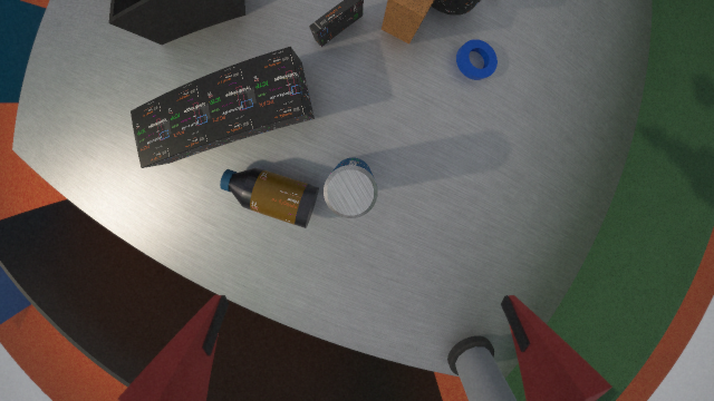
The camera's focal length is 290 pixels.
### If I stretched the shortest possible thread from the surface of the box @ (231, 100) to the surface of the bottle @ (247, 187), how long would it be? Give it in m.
0.04 m

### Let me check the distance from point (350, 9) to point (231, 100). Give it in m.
0.19 m

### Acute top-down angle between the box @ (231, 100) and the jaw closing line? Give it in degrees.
14°

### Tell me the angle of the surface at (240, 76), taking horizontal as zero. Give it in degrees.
0°

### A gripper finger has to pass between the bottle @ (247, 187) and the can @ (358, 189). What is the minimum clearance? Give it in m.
0.02 m

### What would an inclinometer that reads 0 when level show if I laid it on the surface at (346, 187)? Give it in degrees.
0°

